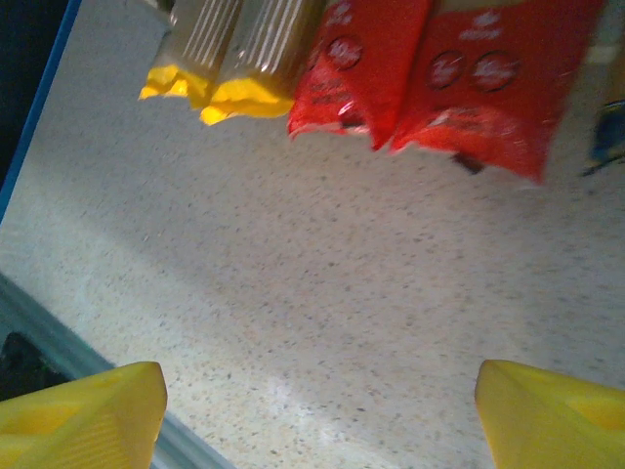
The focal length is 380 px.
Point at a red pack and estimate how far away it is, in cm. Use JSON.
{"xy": [353, 87], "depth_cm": 21.0}
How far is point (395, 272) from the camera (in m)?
0.284
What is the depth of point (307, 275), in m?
0.318
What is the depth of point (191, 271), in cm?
38.0
